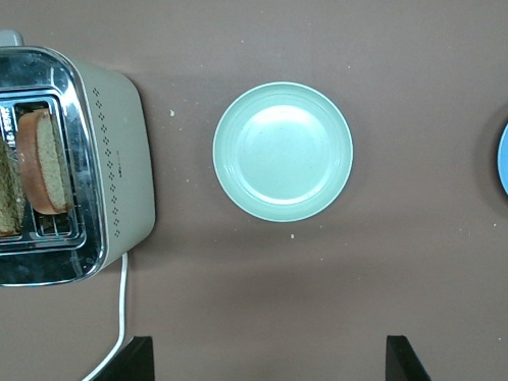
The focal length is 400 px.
**Question:** Answer right or left: where is the mint-green plate at pixel (283, 141) relative to the bread slice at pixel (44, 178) in the photo?
**Answer:** right

**Question:** Which vertical image direction gets the gripper out of the way of the toaster?
**Answer:** down

**Question:** Tell me: does a rightward step of the gripper take it away from the toaster?
**Answer:** yes

**Question:** If the bread slice is your reference, is the toaster up or down in this image?
**Answer:** up

**Question:** When the mint-green plate at pixel (283, 141) is moved over to the bread slice, does it end up farther from the camera or closer to it?
**Answer:** closer

**Question:** The mint-green plate at pixel (283, 141) remains still. In the picture, must the toaster travel down or up to get to it?
**Answer:** down

